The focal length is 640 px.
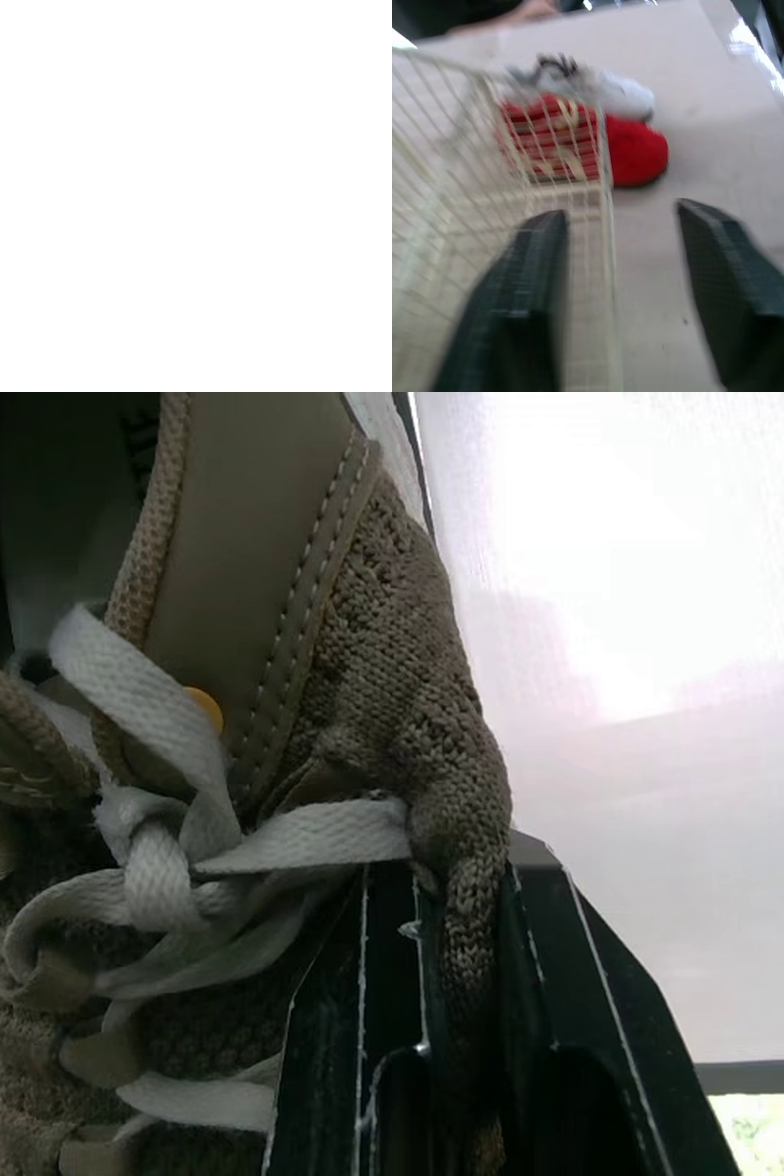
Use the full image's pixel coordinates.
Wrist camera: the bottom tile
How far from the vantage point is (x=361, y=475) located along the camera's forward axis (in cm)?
7.7

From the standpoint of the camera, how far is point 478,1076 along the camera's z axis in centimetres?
7.2

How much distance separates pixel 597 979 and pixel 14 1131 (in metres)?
0.092

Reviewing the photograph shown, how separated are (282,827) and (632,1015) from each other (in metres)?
0.044

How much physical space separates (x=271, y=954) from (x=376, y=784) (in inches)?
1.02

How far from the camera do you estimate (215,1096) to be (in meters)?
0.085

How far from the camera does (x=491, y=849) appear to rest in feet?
0.248

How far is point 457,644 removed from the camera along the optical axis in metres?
0.083

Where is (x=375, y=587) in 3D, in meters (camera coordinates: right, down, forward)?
(-0.002, -0.024, 0.079)

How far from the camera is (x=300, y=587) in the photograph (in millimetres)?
76

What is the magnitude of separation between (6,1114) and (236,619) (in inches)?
3.33

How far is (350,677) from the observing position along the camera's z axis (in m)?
0.078

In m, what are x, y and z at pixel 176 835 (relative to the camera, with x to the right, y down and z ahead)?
(-0.026, 0.006, 0.078)

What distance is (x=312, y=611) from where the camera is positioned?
0.077 metres

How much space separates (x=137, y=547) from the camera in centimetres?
7.0

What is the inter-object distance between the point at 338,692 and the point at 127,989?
46 mm

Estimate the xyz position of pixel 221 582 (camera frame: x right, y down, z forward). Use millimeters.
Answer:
(-20, -23, 74)
